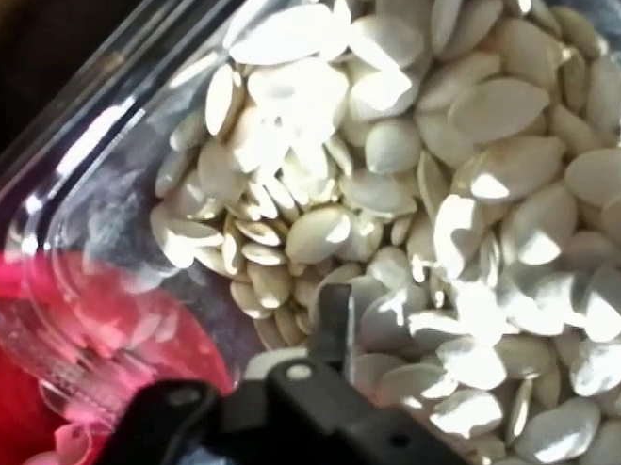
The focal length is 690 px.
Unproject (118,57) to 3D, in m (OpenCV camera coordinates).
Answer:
(-0.034, -0.032, 0.130)

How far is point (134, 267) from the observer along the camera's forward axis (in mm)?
170

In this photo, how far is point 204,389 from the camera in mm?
116

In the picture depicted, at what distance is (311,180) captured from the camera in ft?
0.522

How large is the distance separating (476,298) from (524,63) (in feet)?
0.188

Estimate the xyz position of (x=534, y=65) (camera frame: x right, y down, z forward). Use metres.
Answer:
(0.044, -0.033, 0.131)

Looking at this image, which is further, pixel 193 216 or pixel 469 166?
pixel 193 216

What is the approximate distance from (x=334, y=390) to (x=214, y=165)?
0.072 metres

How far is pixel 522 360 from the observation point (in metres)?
0.171

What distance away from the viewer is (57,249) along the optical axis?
0.146 metres

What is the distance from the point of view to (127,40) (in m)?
0.129

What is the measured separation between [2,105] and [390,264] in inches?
4.42

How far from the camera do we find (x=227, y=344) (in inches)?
7.14

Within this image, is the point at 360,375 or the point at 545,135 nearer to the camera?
the point at 545,135

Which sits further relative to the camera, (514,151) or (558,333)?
(558,333)

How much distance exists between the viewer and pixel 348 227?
6.58 inches

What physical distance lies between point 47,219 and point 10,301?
0.69 inches

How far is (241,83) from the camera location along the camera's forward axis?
152mm

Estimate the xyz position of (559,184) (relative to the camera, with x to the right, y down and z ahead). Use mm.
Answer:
(51, -10, 137)

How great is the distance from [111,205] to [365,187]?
57 millimetres

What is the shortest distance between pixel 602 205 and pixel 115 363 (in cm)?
10.8
